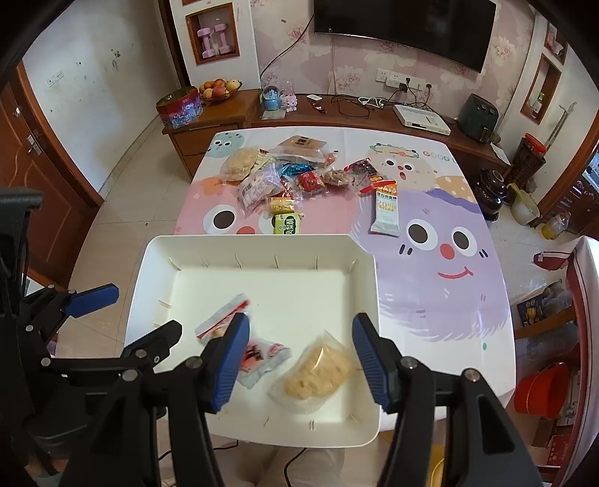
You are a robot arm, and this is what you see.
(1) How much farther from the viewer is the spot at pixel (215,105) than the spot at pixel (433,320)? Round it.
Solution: 70 cm
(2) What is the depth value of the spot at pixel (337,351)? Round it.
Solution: 27 cm
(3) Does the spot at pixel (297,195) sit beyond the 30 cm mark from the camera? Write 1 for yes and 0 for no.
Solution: 1
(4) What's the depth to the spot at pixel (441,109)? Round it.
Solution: 113 cm
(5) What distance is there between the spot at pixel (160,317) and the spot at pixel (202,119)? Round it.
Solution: 106 cm
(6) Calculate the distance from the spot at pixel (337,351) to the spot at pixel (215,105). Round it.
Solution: 132 cm
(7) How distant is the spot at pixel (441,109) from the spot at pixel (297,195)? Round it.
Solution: 155 cm
